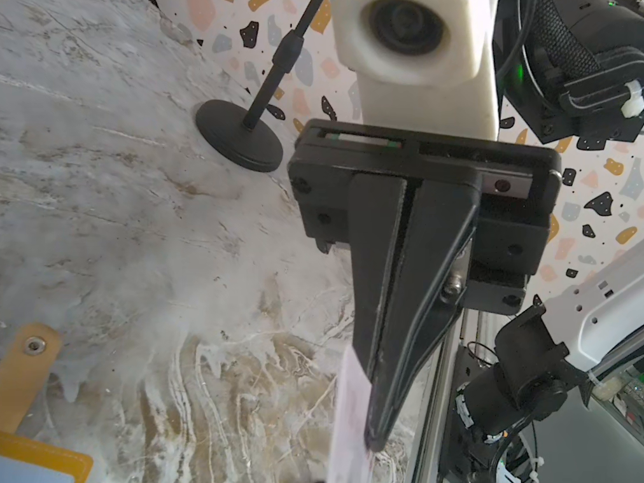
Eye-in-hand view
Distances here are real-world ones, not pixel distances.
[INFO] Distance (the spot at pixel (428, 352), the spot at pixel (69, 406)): 23 cm
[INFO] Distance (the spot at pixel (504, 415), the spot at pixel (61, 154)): 48 cm
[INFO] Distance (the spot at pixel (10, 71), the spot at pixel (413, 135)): 44 cm
